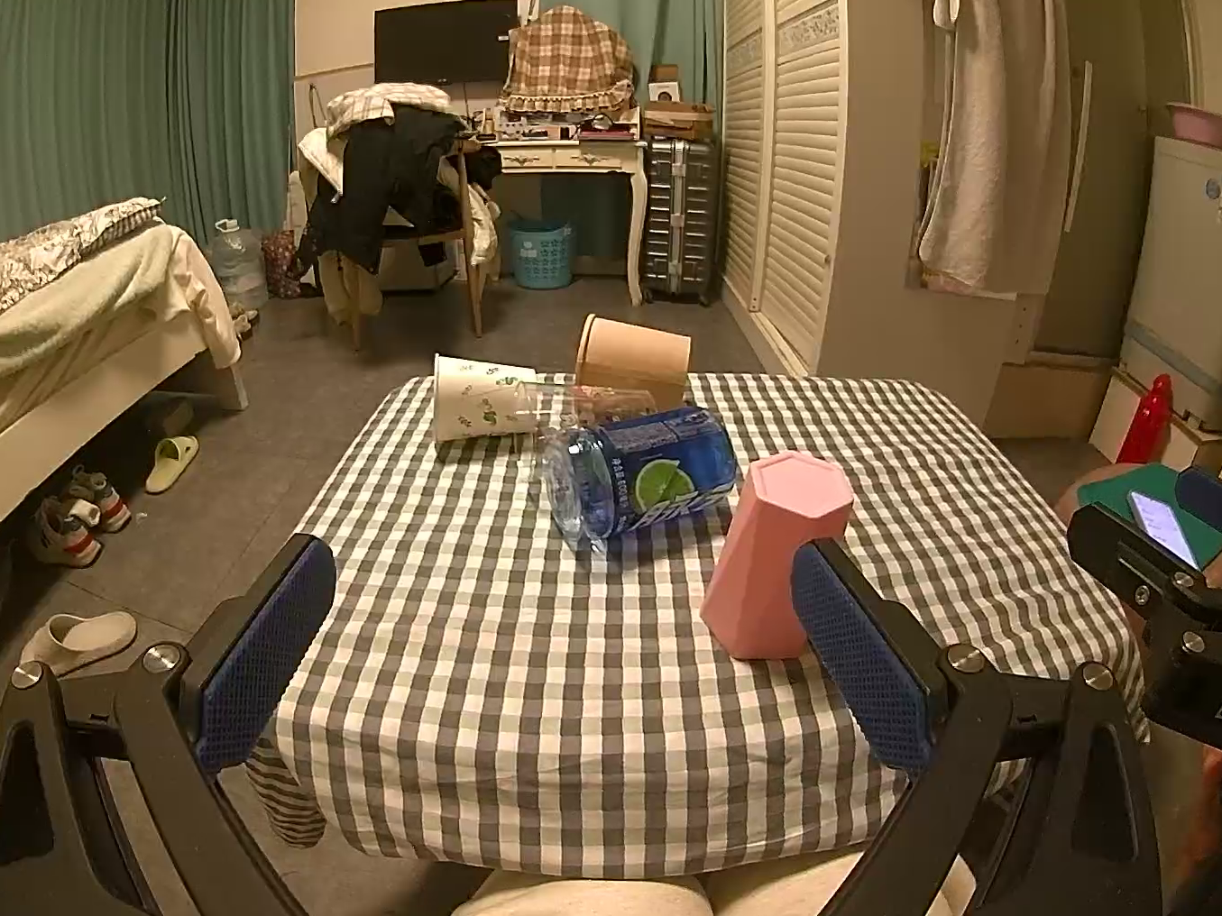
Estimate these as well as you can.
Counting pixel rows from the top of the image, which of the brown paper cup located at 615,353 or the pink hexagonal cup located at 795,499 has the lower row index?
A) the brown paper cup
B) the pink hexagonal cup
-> A)
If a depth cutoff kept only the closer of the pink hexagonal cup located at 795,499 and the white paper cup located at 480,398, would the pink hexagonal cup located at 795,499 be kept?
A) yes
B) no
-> A)
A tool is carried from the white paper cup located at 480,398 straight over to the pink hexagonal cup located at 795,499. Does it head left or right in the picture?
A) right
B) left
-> A)
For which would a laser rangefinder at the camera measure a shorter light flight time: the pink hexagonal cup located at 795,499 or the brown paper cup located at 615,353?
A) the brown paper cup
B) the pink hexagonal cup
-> B)
